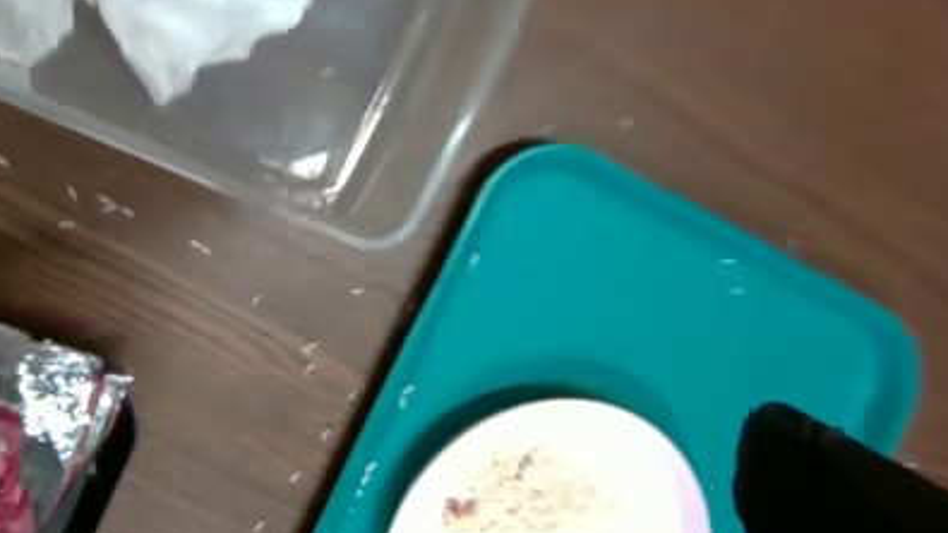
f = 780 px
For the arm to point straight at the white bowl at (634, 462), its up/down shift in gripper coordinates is 10 inches down.
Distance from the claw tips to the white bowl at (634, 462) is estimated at 15 inches.
